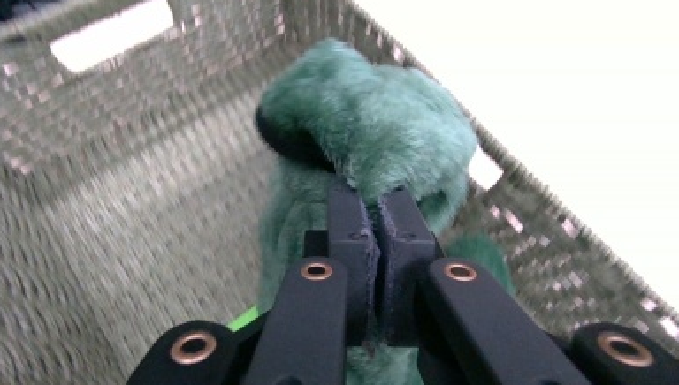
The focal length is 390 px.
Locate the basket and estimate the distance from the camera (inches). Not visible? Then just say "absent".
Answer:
(89, 193), 11.9 in
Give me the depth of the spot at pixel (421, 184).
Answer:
4.3 in.
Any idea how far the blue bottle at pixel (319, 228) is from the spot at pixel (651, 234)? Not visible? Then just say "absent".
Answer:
absent
